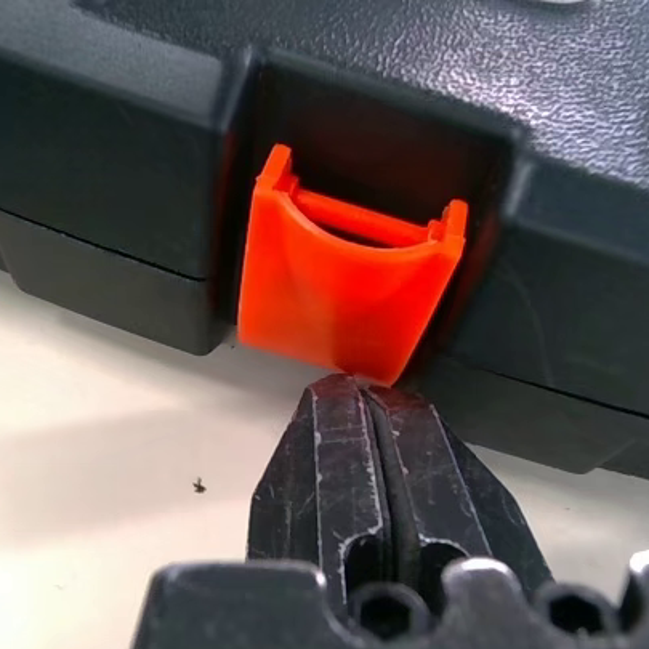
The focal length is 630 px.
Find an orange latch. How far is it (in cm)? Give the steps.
Location: (350, 281)
Edge pixels: (245, 239), (441, 300)
Apparent size = sqrt((441 - 245)**2 + (300 - 239)**2) = 205 px
True size ~ 2.5 cm
Distance from the camera = focal length * true size / apparent size = 630 * 2.5 / 205 = 7.7 cm
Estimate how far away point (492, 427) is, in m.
0.096
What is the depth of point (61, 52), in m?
0.070
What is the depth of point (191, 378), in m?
0.121
